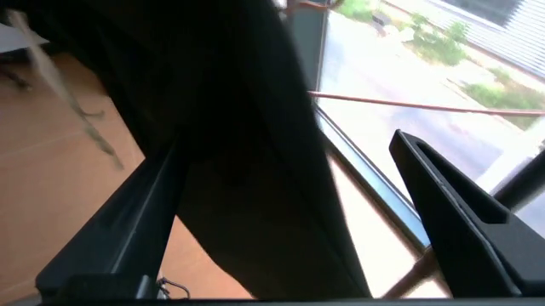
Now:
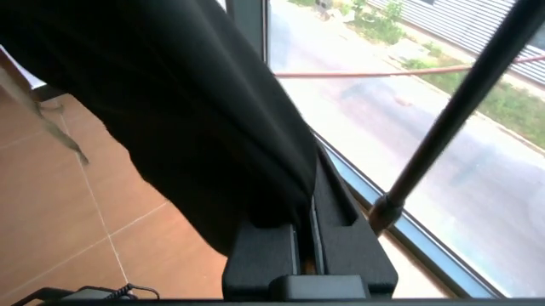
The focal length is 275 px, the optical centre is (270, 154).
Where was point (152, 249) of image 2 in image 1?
[187, 246]
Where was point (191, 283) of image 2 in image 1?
[219, 286]
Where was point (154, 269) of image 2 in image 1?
[186, 267]
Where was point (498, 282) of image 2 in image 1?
out of view
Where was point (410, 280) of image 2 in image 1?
out of view
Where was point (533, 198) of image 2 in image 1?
out of view
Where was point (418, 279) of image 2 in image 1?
out of view
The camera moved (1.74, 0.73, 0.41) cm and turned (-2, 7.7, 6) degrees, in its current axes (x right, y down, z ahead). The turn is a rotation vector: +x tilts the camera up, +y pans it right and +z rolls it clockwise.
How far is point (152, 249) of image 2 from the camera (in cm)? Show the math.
Match in image 1: (187, 246)
Lens distortion: small
Without the rotation = (187, 246) rotated by (2, -7.7, -6) degrees = (156, 250)
Shift in x = 156 - 152 = 4 px, too small to triangulate
Estimated depth ~ 114.1 cm
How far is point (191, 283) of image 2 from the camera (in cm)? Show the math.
Match in image 1: (219, 286)
Lens distortion: small
Without the rotation = (219, 286) rotated by (2, -7.7, -6) degrees = (195, 285)
Shift in x = 195 - 191 = 4 px, too small to triangulate
Estimated depth ~ 106.6 cm
